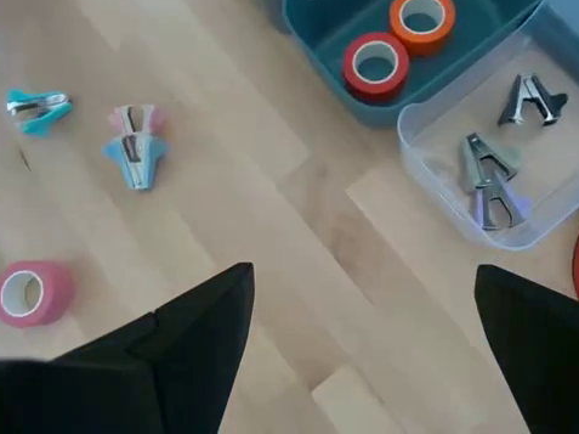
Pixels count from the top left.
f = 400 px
- To line up with the red roll seen at 375,45, does the gripper go right or left?
a) right
b) left
- a
- Given the fingertips' 6.2 inches straight-line range, does the teal bin seen at 327,20 lie out of range?
a) Yes
b) No
- a
- To be horizontally centred in the wrist-camera photo, does the orange roll seen at 424,43 need to move right or left?
a) right
b) left
- b
